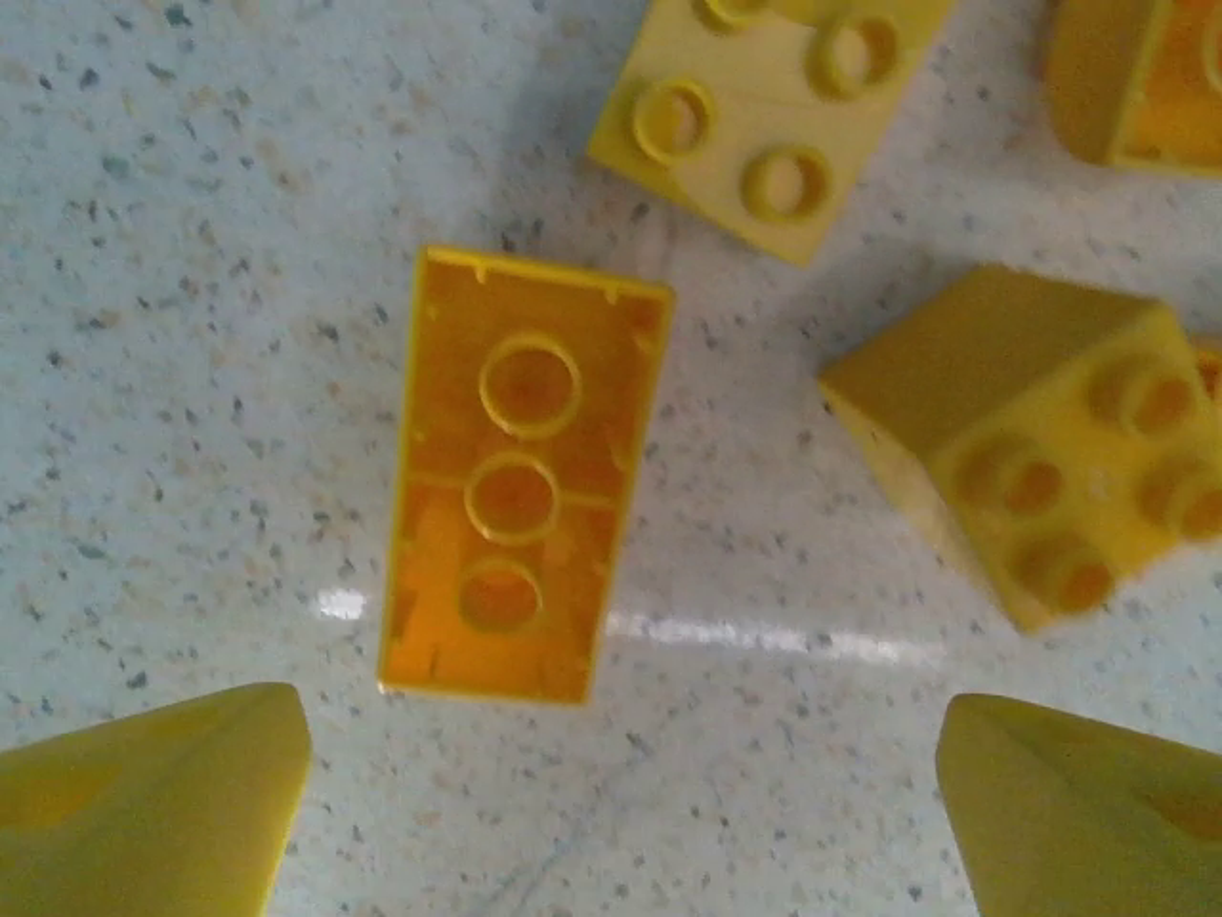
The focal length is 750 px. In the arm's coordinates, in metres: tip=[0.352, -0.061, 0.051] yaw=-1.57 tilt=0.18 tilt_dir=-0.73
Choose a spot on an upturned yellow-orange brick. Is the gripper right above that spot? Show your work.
Upturned yellow-orange brick: at (520, 476)
Spot straight below the gripper: (607, 651)
Offset right in the image ≈ -0.011 m
Offset up in the image ≈ 0.027 m
Image right, in the arm's axes = (cos(yaw), sin(yaw)) = (cos(-1.57), sin(-1.57)) = (0.001, -1.000)
Image up, in the arm's axes = (-sin(yaw), cos(yaw)) = (1.000, 0.001)
Move = offset right · image right + offset up · image up = -0.011 · (0.001, -1.000) + 0.027 · (1.000, 0.001) = (0.027, 0.011) m
Target = tip + move = (0.352, -0.061) + (0.027, 0.011) = (0.379, -0.050) m
Length of the move = √(0.027² + 0.011²) = 0.029 m
Lined up (within 0.02 m)? 0.029 ≥ 0.02, so no
